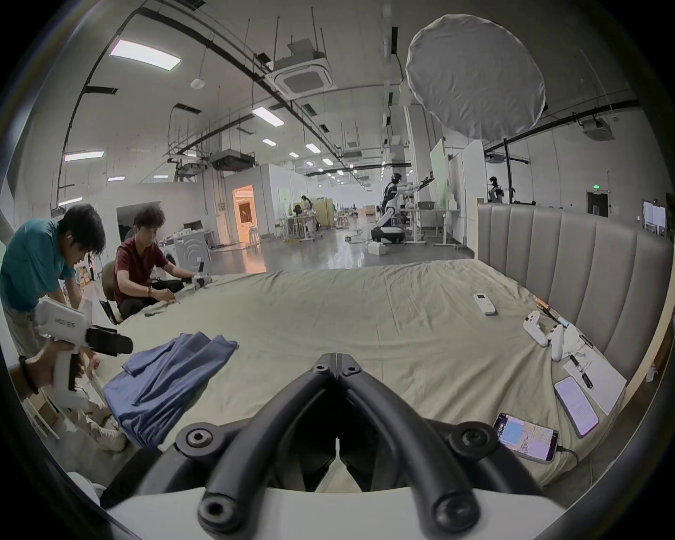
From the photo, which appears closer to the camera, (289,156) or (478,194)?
(478,194)

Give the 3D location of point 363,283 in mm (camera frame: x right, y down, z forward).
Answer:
(118, 63, 910)

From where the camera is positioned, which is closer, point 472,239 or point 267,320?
point 267,320

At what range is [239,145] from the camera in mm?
6068

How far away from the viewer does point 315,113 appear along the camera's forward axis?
5.991 meters

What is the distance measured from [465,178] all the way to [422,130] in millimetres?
3307

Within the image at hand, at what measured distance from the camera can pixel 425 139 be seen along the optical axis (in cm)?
474.3

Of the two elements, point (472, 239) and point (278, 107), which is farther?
point (278, 107)

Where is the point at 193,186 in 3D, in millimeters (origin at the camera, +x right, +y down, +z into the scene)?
(-5704, -3323, 6130)

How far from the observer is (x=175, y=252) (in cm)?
209.6

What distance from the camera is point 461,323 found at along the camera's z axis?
0.512m

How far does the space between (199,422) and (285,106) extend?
215.84 inches

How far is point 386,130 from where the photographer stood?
6279 mm

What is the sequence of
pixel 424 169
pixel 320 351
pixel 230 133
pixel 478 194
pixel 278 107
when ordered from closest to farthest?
pixel 320 351 < pixel 478 194 < pixel 278 107 < pixel 424 169 < pixel 230 133

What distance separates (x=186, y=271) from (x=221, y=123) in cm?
725.4

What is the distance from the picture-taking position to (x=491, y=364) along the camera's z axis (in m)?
0.339

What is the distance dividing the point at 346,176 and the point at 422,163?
2.790 m

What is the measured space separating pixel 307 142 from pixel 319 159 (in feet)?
2.795

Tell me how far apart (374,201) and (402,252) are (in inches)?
161.81

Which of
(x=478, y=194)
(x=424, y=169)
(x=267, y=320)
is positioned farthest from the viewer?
(x=424, y=169)

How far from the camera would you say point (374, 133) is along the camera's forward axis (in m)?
6.547

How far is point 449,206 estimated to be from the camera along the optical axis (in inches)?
128.65

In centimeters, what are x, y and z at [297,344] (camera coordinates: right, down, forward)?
(-11.3, 20.8, 52.7)
